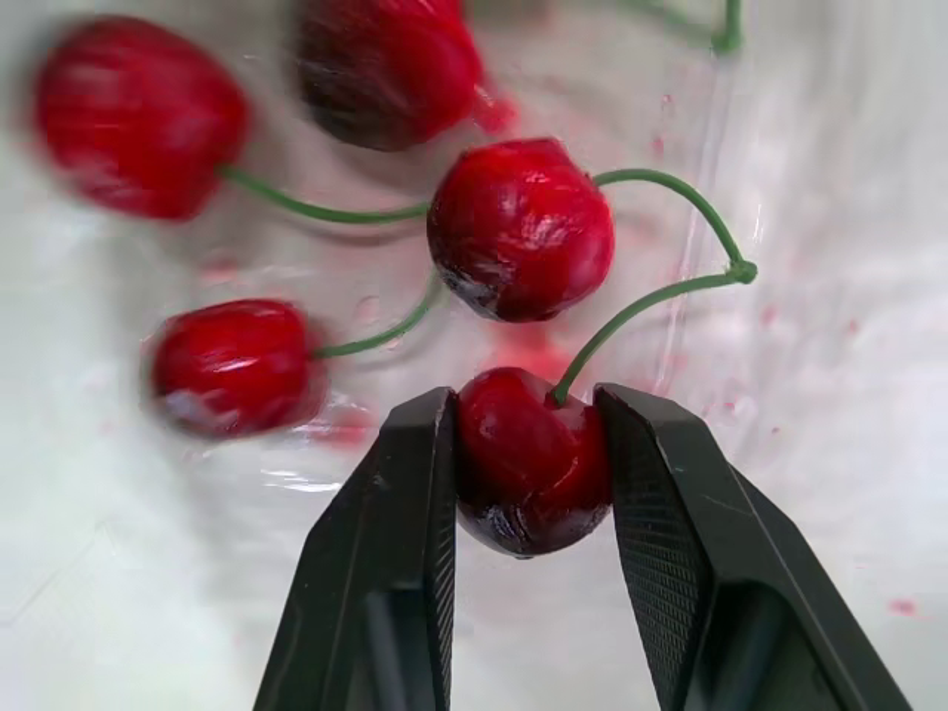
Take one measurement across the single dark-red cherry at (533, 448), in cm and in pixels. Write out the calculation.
Real size ≈ 2.9 cm
Edge pixels: (533, 375), (533, 556)
Size in pixels = 556 − 375 = 181 px
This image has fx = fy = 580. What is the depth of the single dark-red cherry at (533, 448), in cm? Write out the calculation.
Depth = focal length × real size / size in pixels = 580 × 2.9 / 181 = 9.3 cm
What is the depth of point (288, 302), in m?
0.117
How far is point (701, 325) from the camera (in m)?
0.125
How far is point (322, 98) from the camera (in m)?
0.093
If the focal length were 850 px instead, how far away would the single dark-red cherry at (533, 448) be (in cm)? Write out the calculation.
Depth = focal length × real size / size in pixels = 850 × 2.9 / 181 = 13.6 cm
